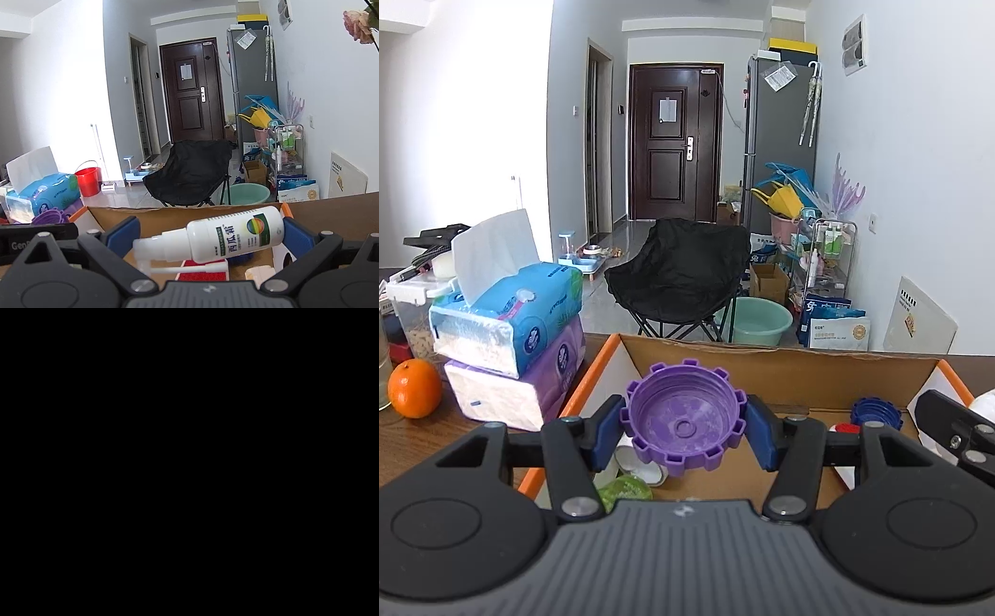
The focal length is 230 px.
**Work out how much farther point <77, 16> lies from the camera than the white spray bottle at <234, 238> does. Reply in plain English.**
Roughly 2.16 meters farther from the camera.

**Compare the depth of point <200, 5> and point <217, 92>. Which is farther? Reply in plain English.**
Point <217, 92> is further away.

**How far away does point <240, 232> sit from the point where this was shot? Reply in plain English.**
Estimated at 0.12 meters.

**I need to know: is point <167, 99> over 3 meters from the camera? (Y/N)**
Y

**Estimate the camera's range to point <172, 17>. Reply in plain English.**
It's 3.90 meters away.

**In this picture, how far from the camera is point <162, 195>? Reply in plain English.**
Roughly 1.42 meters.

